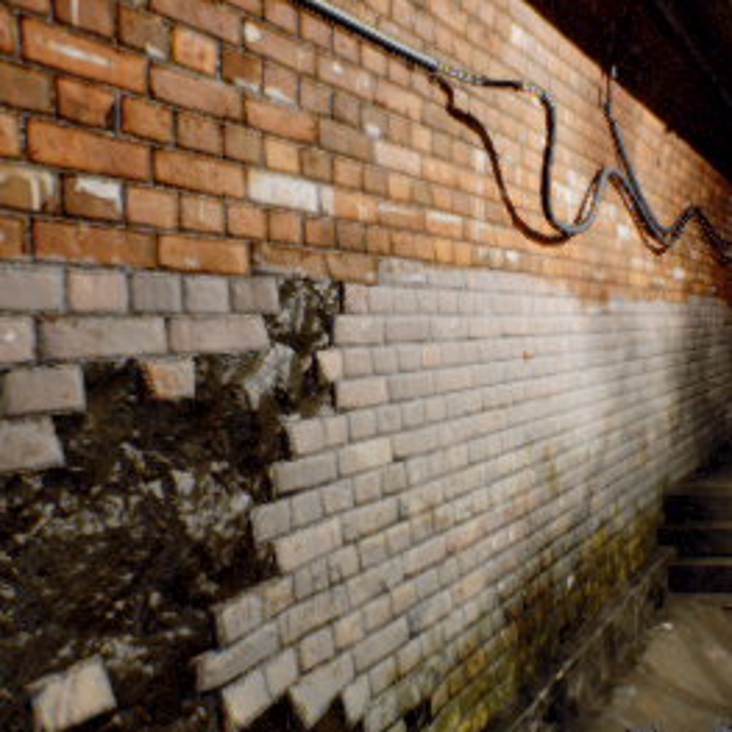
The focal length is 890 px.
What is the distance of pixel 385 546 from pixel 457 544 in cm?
50

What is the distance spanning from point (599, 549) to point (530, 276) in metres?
1.55

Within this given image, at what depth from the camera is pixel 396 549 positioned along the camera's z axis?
2.77 m

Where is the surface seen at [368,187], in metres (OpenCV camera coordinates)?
(0.02, -0.55, 2.73)

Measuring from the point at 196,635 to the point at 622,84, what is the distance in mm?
4057

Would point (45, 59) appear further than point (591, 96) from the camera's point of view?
No

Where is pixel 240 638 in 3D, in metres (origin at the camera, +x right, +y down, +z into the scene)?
(-0.27, 0.62, 2.08)

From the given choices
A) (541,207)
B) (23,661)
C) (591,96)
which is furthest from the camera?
(591,96)

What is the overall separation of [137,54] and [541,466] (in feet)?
8.39

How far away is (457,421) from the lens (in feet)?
10.5

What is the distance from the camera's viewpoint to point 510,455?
359 cm

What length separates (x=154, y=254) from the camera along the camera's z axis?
1.97m

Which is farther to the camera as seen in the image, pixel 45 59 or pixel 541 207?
pixel 541 207

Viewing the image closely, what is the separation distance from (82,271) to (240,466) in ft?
2.00

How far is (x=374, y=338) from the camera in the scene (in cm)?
272

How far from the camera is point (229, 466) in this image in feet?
7.00

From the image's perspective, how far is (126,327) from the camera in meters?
1.88

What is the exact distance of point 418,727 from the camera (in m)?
2.79

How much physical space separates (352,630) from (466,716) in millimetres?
825

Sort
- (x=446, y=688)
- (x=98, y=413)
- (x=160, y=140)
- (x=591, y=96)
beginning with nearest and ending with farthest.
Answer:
(x=98, y=413) < (x=160, y=140) < (x=446, y=688) < (x=591, y=96)

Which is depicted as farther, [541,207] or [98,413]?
[541,207]

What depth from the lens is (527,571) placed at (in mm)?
3647

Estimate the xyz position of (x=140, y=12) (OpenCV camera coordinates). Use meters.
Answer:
(-0.46, -0.75, 1.94)
